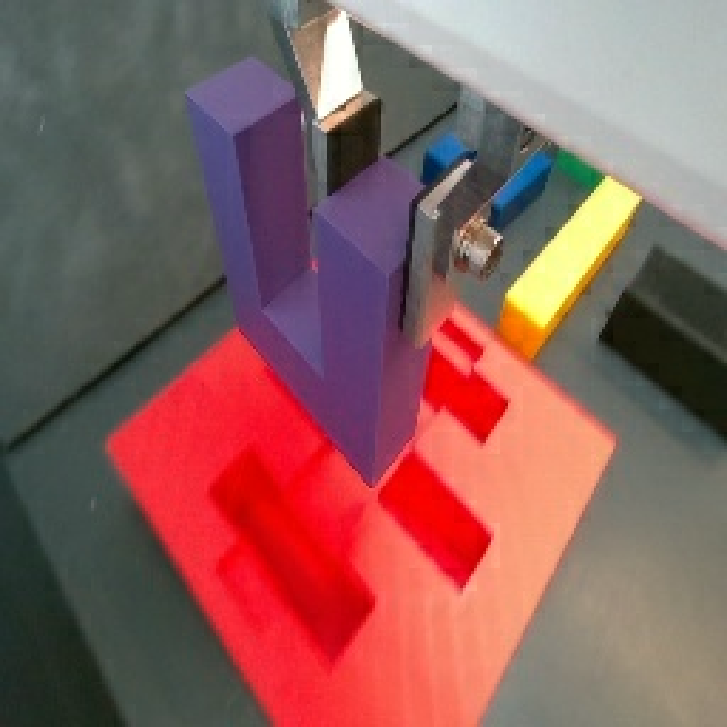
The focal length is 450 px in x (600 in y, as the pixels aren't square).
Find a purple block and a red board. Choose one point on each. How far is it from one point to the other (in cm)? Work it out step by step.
Purple block: pixel (330, 330), depth ≈ 16.7 cm
Red board: pixel (407, 600), depth ≈ 23.5 cm
Difference across the image ≈ 10.9 cm
Depth difference = 23.5 − 16.7 = 6.8 cm
Total distance = √(difference across the image² + depth difference²) = √(10.9² + 6.8²) = 12.8 cm
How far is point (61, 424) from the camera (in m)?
0.336
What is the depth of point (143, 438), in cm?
27.2
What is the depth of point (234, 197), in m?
0.180
